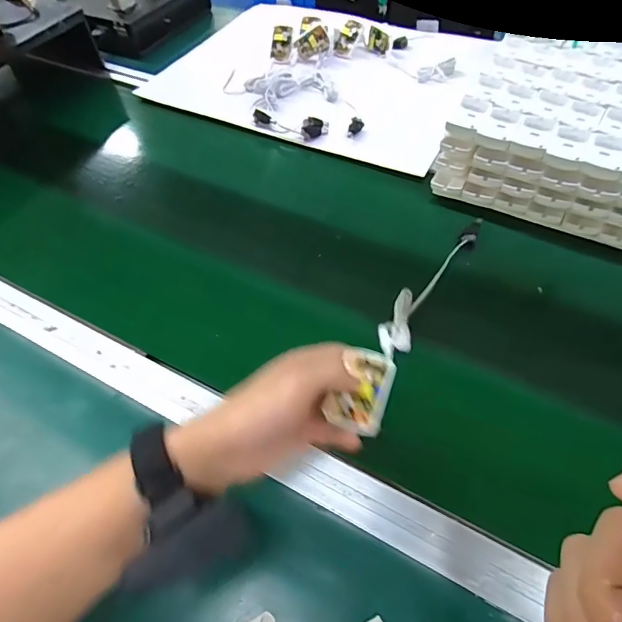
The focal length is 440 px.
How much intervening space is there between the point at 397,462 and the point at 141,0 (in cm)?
94.6

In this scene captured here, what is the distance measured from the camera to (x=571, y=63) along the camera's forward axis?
2.017 feet

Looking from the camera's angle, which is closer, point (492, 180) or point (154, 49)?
point (492, 180)

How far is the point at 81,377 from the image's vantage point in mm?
429

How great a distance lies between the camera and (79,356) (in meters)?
0.451

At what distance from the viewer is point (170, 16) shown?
868 millimetres

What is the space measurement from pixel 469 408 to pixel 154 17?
88.1cm

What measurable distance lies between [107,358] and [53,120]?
0.554m

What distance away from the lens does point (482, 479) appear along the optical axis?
18.09 inches

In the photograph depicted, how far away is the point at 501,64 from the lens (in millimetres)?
617

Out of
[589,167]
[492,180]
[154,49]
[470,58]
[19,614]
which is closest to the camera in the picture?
[19,614]

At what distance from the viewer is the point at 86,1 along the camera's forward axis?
3.096ft

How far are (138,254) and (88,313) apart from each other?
148mm

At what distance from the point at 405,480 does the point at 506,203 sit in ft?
1.142

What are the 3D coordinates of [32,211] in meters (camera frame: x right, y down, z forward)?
(-0.491, -0.176, 0.776)

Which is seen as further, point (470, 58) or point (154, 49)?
point (154, 49)

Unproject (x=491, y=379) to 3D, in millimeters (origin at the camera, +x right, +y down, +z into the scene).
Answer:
(203, 76, 495)

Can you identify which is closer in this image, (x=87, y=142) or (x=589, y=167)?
(x=589, y=167)

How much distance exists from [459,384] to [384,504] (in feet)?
0.645

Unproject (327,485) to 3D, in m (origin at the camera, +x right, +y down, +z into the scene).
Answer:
(0.014, 0.147, 0.371)

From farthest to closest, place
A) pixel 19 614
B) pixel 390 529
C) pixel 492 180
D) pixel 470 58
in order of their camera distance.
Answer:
pixel 470 58 → pixel 492 180 → pixel 390 529 → pixel 19 614

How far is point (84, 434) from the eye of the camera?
1.341ft

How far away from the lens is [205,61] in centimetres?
79.4
